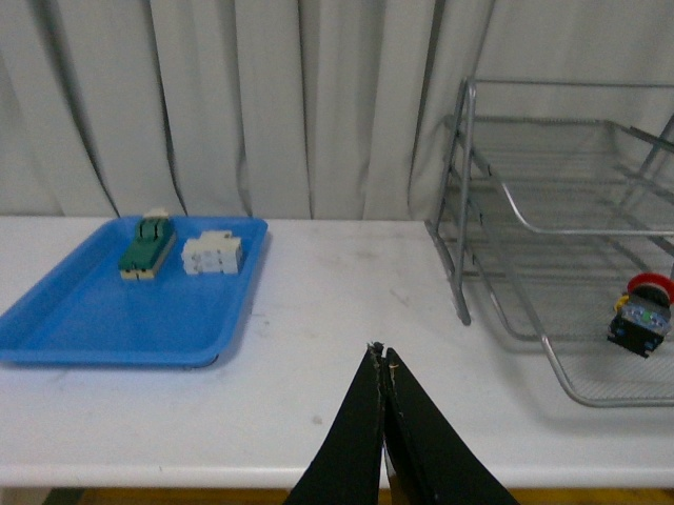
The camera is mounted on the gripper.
Is the point at (514,112) at a shallower depth than the point at (522,385)?
No.
i need the depth for the point at (407,294)
Approx. 56.3 centimetres.
Find the depth of the point at (210,301).
Approx. 53.8 centimetres.
Check whether the distance from the camera to the point at (515,46) exceeds 20 centimetres.
Yes.
Who is nearer to the camera, the point at (135,194) or the point at (559,435)?
The point at (559,435).
Judging from the image, how far is the point at (559,435) from the point at (514,112)?
Approx. 45.8 centimetres.
